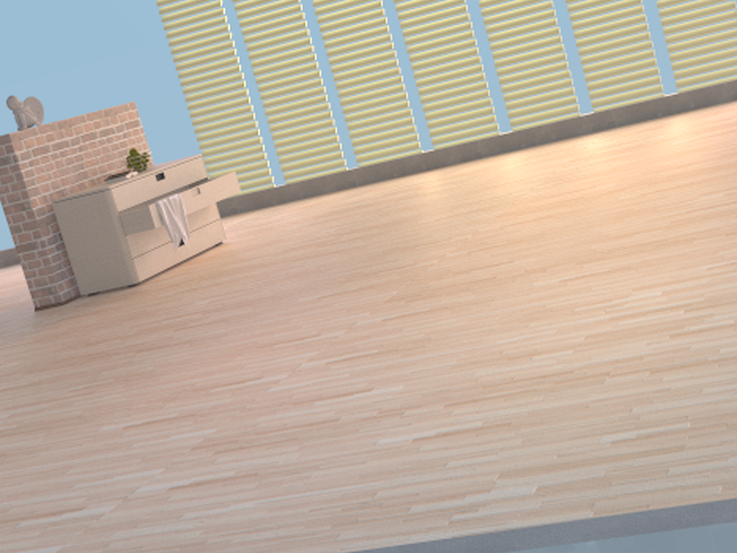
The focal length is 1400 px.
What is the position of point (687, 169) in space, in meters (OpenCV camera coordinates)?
(1.64, -0.55, 7.06)

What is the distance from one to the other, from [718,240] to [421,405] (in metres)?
1.66

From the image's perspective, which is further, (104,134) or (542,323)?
(104,134)

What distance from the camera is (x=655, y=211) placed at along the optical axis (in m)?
6.09

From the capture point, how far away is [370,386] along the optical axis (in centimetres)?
443

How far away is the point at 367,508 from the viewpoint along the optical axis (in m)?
3.28

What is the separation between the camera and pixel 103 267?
8537mm

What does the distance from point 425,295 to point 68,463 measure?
1693 mm

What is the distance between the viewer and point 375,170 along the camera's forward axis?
10.8 metres

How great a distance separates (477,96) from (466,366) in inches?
246

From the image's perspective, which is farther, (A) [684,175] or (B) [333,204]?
(B) [333,204]

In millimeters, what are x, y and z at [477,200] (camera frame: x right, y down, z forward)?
(636, -439, 8096)

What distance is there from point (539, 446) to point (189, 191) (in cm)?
573

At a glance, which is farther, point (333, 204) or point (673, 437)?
point (333, 204)

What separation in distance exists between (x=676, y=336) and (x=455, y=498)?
111 cm

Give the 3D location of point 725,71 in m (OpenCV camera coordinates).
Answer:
(2.51, -1.45, 9.64)

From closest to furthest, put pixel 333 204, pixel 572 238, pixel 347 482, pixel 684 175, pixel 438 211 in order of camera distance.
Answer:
pixel 347 482
pixel 572 238
pixel 684 175
pixel 438 211
pixel 333 204

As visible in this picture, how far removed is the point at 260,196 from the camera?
11184 millimetres

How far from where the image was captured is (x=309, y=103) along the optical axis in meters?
10.9

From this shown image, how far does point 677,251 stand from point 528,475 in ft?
7.13

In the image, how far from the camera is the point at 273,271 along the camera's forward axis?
24.7 ft

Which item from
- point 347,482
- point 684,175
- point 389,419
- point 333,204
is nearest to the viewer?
point 347,482

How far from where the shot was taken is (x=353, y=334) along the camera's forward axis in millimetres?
5300
